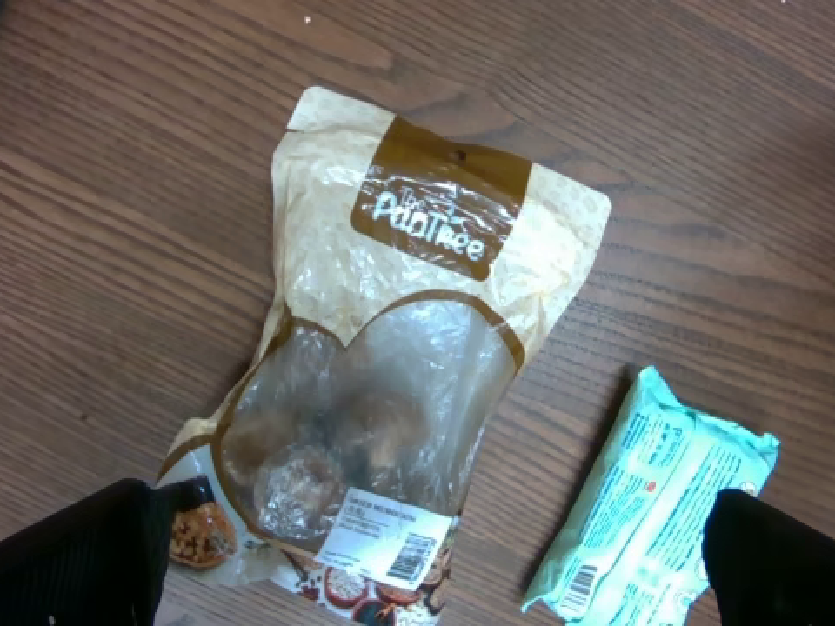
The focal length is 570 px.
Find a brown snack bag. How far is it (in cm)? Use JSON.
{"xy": [439, 235], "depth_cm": 25.3}
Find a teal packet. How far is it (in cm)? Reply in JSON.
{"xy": [621, 576], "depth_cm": 26.3}
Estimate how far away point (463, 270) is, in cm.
25.7
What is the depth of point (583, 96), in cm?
27.8
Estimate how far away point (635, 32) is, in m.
0.279
